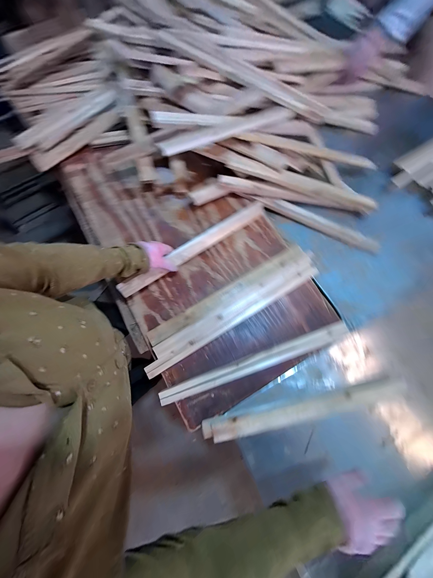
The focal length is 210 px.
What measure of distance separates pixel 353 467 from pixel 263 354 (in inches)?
10.25

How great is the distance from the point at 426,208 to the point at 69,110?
1271mm

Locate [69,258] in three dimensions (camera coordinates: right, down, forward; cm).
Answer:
(-27.0, -5.7, 38.2)

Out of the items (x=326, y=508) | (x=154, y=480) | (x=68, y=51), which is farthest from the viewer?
(x=154, y=480)

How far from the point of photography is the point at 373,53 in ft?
2.627

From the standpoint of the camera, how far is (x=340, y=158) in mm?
662

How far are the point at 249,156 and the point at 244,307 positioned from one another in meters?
0.455

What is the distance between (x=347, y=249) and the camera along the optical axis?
2.429 ft

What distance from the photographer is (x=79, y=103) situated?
0.755 m

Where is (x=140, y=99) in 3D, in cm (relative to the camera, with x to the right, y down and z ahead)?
(-24.5, -61.0, 66.7)

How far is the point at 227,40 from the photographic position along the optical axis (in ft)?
2.326

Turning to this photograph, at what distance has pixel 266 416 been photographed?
508 mm

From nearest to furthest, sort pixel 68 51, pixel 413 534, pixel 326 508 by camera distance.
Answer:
pixel 326 508 < pixel 413 534 < pixel 68 51

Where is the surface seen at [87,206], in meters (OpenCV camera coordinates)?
(-0.427, -0.273, 0.688)

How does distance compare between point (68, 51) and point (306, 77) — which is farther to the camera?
point (68, 51)

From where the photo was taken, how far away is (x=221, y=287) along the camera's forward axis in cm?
59.7

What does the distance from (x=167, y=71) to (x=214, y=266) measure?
0.598 meters

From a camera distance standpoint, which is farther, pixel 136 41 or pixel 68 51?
pixel 68 51

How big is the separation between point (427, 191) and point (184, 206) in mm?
795

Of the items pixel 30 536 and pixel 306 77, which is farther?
pixel 306 77

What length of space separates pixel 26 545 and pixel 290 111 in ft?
3.187

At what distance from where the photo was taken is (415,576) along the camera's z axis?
41.8cm

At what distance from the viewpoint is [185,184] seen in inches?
27.30
